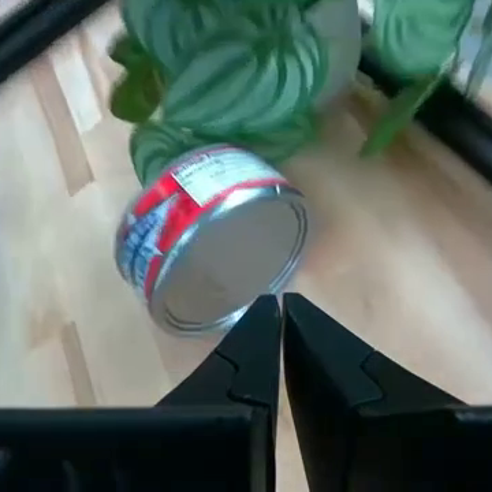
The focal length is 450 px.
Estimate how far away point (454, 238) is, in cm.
20.6
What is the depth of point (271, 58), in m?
0.174
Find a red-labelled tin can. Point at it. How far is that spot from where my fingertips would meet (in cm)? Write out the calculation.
Where the fingertips would meet: at (288, 319), depth ≈ 10.9 cm
Red-labelled tin can: at (213, 239), depth ≈ 16.9 cm
Ahead = object depth - fingertip depth = 16.9 - 10.9 = 6.0 cm
Right of the fingertips ≈ -2.2 cm
Down from the fingertips ≈ -2.0 cm
Straight-line distance = √(ahead² + right² + down²) = √(6.0² + (-2.2)² + (-2.0)²) = 6.7 cm
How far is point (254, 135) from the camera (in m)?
0.187
